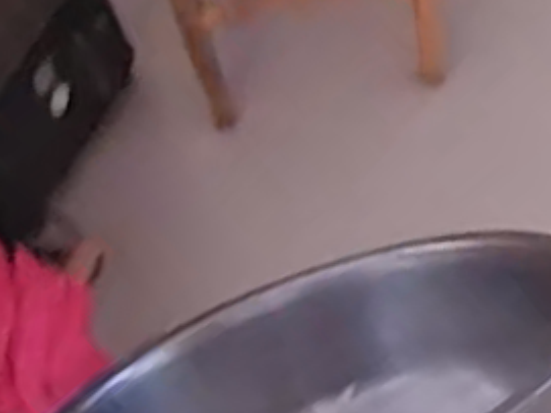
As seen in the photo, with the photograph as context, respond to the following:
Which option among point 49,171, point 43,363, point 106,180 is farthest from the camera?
point 106,180

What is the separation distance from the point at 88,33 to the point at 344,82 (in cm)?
41.2

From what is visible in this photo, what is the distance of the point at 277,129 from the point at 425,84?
0.260 meters

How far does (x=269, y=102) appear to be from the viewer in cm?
187.4

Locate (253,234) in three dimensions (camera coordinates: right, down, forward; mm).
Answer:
(-36, 49, 1991)

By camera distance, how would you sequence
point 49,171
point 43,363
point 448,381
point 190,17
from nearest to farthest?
1. point 448,381
2. point 43,363
3. point 190,17
4. point 49,171

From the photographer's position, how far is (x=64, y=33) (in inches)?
63.65

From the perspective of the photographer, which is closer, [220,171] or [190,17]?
[190,17]

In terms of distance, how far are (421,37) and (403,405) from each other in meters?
1.004

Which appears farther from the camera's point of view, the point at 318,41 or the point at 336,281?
the point at 318,41

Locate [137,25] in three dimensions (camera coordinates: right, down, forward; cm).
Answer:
(-19.8, -26.4, 174.1)

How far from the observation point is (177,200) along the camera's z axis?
1.948 metres

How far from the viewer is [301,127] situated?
189.4 centimetres

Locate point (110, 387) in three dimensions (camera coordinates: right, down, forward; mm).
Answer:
(-116, 130, 848)

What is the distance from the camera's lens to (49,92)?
1.646 meters

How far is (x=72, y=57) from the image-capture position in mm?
1646

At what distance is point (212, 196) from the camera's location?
195.9 cm

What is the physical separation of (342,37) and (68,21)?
0.422 m

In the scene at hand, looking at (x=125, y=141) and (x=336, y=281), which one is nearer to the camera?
(x=336, y=281)

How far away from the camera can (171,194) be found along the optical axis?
76.47 inches

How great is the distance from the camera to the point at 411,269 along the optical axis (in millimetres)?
889

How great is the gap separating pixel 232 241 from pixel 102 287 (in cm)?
22.6

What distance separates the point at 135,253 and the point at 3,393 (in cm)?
67.4
